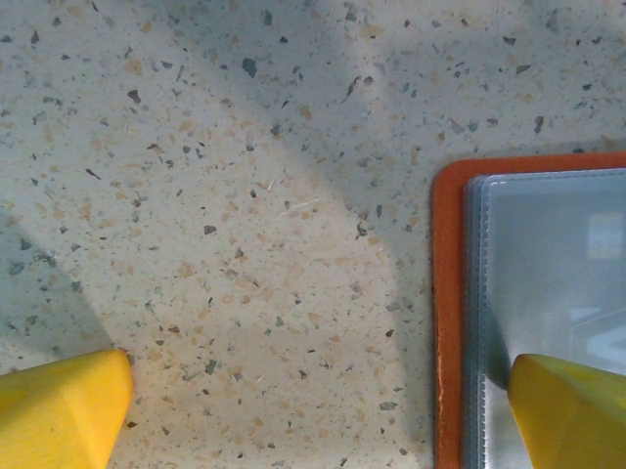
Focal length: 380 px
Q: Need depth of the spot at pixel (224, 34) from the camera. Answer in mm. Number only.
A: 89
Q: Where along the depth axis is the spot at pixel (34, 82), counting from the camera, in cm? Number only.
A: 8.7
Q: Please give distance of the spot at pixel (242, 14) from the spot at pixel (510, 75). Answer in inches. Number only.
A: 2.6
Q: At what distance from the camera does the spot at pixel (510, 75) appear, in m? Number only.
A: 0.094
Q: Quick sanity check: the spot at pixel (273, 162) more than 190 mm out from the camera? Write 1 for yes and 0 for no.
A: 0
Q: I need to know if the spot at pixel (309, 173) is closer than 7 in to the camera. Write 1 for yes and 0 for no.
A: 1
